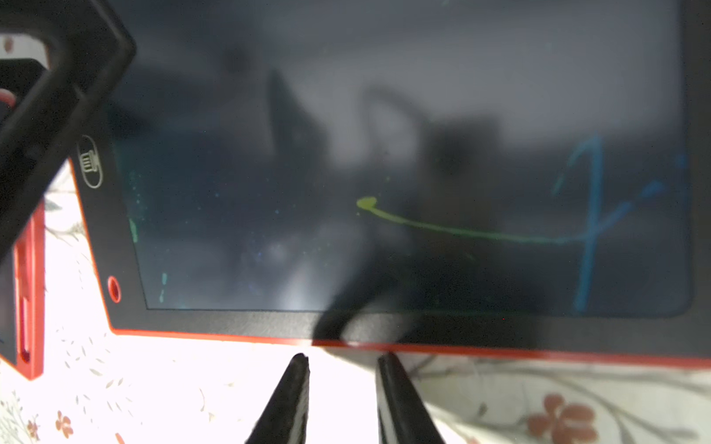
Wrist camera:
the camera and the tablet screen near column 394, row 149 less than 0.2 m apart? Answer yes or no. yes
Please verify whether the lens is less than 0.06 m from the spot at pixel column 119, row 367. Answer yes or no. no
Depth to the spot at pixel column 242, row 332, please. 0.112 m
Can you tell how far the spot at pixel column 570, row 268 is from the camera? 0.075 m
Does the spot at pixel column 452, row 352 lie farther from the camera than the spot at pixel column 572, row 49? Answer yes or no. yes
